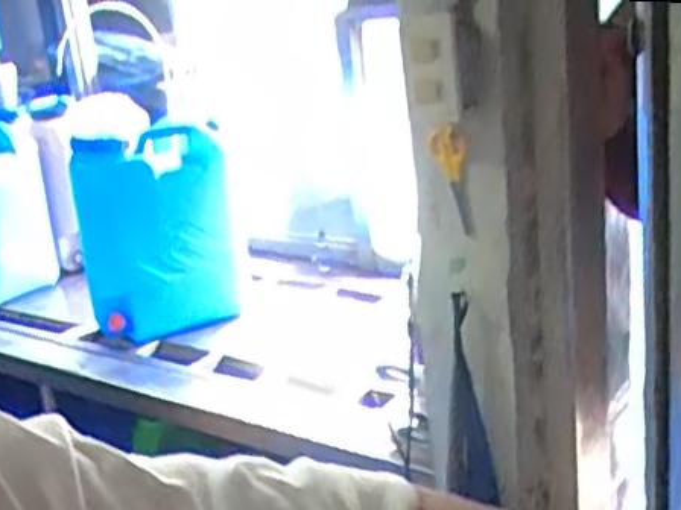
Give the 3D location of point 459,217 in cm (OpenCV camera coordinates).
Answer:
(14.5, -4.5, 116.2)

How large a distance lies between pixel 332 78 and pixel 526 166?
0.953 metres

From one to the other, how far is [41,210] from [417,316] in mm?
1318

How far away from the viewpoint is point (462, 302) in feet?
3.763

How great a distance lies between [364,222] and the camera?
2059 mm

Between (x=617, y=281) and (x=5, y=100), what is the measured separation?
5.341ft

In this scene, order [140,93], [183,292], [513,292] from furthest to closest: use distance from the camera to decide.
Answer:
[140,93], [183,292], [513,292]

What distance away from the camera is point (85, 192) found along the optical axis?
1.824 meters

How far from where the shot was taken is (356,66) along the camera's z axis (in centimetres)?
190.1

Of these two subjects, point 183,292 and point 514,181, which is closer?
point 514,181

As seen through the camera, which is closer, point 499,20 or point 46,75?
point 499,20

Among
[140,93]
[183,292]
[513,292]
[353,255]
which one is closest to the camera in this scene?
[513,292]

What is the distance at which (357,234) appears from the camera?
207.6 cm

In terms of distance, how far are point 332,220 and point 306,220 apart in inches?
4.30

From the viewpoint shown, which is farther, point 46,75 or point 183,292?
point 46,75

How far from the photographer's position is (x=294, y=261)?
7.401ft

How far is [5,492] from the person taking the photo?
23.6 cm

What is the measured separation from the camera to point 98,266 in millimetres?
1835

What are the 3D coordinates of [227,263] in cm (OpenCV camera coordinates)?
(-22.8, 1.7, 191.0)

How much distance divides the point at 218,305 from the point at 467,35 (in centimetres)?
104.3

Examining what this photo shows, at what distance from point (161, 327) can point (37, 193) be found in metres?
0.637

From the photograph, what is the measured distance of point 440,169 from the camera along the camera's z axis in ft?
3.867

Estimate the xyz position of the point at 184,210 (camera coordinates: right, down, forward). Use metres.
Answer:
(-0.317, -0.091, 1.932)
